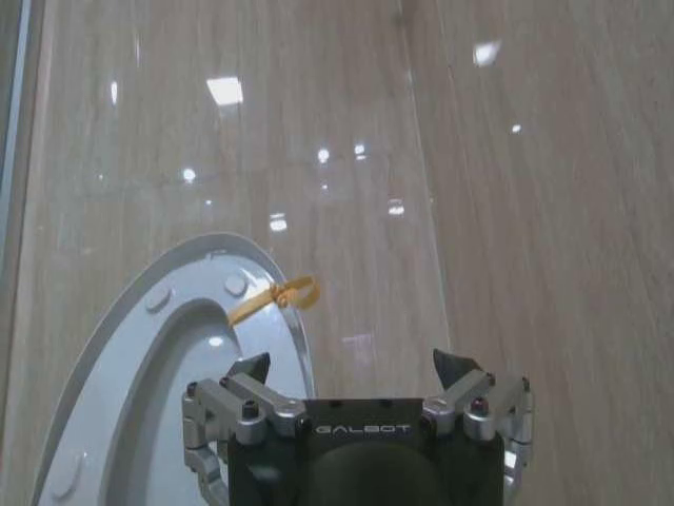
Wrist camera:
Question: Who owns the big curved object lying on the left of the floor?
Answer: The photo can't tell.

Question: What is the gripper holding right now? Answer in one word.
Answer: Nothing

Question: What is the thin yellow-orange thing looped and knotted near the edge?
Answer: It looks like a strap or ribbon tied in a knot.

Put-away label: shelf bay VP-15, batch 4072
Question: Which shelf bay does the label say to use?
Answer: Bay VP-15

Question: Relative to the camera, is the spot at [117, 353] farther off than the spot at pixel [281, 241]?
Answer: No.

